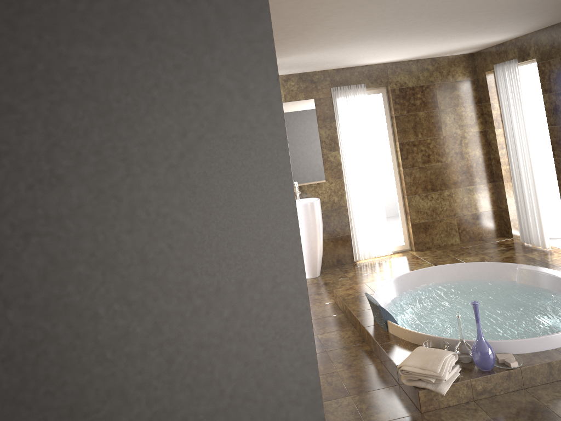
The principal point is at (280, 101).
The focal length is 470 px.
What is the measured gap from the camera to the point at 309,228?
5.56 meters

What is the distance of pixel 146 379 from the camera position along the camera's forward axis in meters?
2.02

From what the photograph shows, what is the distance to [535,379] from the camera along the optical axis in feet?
9.53

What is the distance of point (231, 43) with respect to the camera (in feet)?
7.22

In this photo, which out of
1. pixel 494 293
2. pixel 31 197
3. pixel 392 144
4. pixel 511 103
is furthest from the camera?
pixel 392 144

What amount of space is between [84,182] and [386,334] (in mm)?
2681

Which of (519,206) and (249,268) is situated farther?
(519,206)

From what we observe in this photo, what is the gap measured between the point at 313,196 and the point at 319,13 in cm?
338

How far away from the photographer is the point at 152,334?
204cm

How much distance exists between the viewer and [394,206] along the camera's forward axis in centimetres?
882

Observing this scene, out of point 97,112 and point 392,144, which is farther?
point 392,144

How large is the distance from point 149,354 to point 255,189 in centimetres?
83

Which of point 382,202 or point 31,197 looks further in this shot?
point 382,202

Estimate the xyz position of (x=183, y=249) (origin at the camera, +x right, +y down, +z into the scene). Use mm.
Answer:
(-427, 653, 2089)

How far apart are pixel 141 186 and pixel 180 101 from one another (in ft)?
1.35

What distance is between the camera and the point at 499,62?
599 centimetres

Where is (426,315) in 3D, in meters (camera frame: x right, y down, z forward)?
(1.21, 1.78, 3.94)

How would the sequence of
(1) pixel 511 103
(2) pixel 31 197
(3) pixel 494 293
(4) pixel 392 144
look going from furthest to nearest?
(4) pixel 392 144
(1) pixel 511 103
(3) pixel 494 293
(2) pixel 31 197

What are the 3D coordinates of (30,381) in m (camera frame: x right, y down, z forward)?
(-1.03, 1.16, 1.96)

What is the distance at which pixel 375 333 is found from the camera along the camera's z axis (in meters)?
3.64

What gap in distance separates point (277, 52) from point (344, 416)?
2862mm

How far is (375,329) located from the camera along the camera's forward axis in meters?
3.71

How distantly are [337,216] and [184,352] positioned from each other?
165 inches
